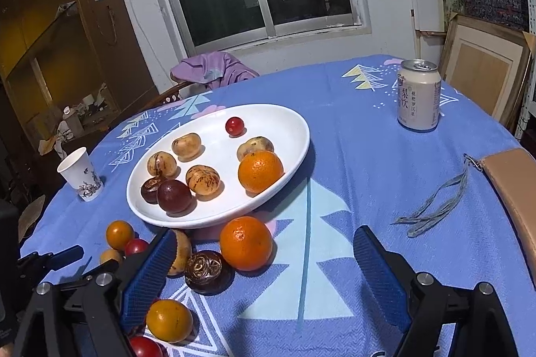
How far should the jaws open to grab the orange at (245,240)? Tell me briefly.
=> 4.3 cm or so.
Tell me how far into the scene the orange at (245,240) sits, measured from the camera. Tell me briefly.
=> 18.3 cm or so.
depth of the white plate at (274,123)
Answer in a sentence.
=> The depth is 36.5 cm.
